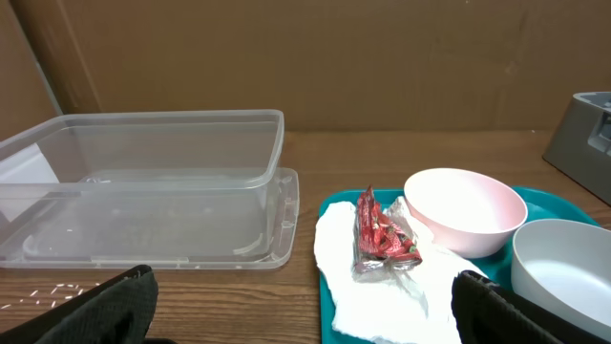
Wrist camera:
1. What lateral offset do the fingertips have to make up to be aligned with the white napkin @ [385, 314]?
Right 6.4 centimeters.
2. Hey, is the red snack wrapper within 36 centimeters of your fingertips right now?
Yes.
3. Seen from my wrist camera, is the white napkin above or below my line, and how far?
Down 14.1 centimeters.
